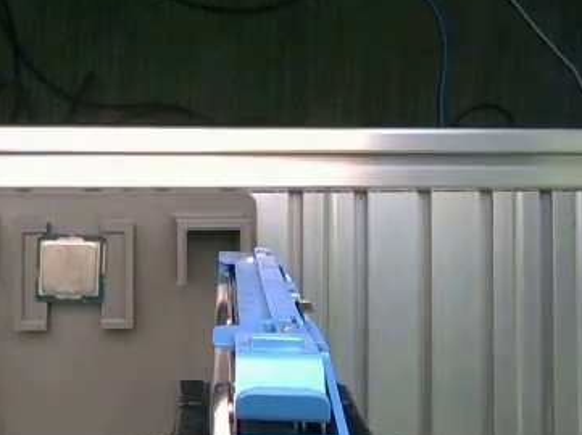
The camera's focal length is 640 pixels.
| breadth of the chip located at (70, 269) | 0.036 m |
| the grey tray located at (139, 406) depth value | 0.360 m |
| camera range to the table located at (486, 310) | 0.390 m |
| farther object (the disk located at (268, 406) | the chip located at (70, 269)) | the chip |
